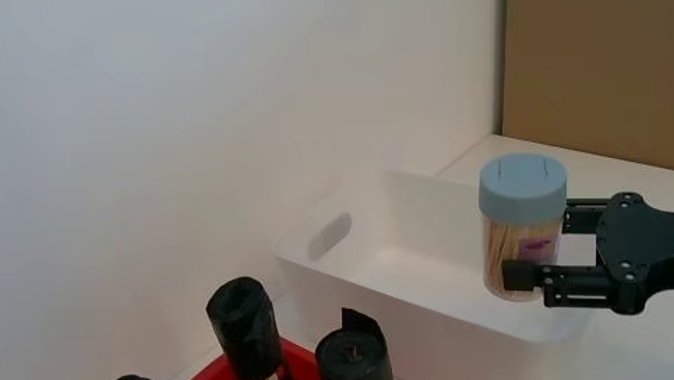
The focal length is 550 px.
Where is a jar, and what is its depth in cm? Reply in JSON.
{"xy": [519, 183], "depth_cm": 30.6}
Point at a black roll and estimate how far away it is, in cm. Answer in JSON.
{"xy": [352, 354], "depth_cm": 34.1}
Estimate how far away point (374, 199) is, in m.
0.66
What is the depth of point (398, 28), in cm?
69.3
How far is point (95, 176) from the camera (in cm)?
44.1
